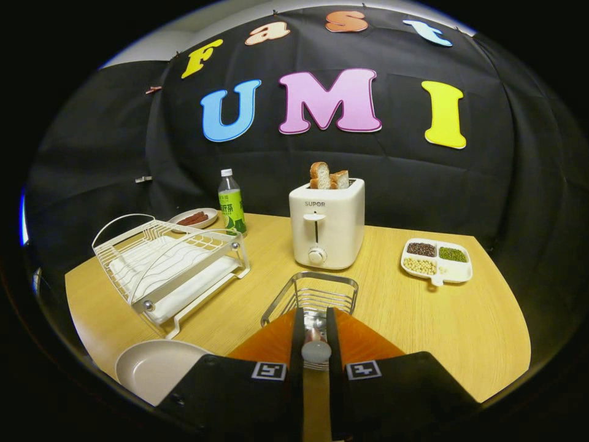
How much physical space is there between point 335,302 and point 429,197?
54.0cm

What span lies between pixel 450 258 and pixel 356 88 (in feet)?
2.101

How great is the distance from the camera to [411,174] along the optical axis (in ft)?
1.851

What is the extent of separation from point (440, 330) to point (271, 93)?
0.886 meters

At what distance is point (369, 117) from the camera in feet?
1.761

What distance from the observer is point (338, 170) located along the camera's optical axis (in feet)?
2.118

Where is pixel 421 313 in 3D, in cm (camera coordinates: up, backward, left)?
(-15.5, -22.1, -18.1)

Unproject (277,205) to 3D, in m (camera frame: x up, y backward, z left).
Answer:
(0.070, -0.783, 0.067)

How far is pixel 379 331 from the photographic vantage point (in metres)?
0.212

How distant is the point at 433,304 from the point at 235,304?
326mm

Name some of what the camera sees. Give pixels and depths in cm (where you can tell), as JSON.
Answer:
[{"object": "toaster", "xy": [327, 224], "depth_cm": 33.4}, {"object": "basket", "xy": [313, 291], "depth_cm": 31.9}, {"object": "plate", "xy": [156, 369]}, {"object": "table", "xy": [442, 319], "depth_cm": 19.5}, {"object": "dish rack", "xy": [165, 264], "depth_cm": 40.5}]

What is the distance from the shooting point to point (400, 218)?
2.077ft

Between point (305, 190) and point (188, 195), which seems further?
point (188, 195)

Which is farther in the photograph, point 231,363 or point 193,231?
point 193,231

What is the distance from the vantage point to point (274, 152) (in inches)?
27.54

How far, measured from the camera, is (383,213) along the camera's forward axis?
2.123ft

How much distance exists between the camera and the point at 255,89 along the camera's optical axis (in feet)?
2.025

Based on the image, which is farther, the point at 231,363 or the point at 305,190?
the point at 305,190
